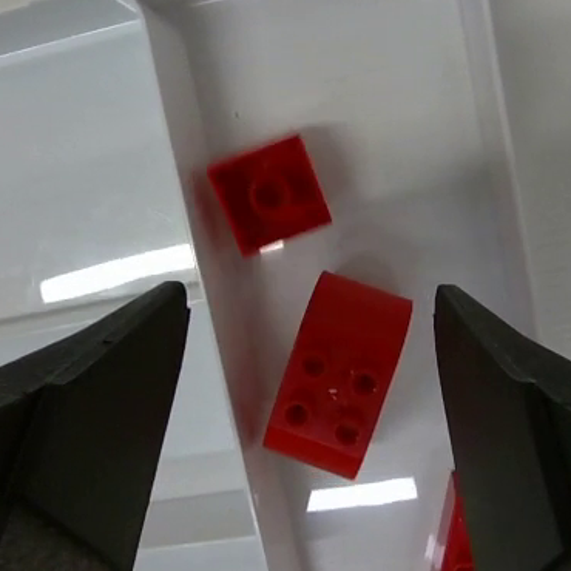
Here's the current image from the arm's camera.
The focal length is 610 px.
Check the length of the red lego at pixel 354,326. Reply in plain English.

The overall length of the red lego at pixel 354,326 works out to 5.8 cm.

how wide the red lego at pixel 354,326 is? Reply in plain English.

The span of the red lego at pixel 354,326 from edge to edge is 3.0 cm.

please estimate depth for the red lego at pixel 354,326
Reply in plain English.

The camera sees the red lego at pixel 354,326 at a depth of 18.3 cm.

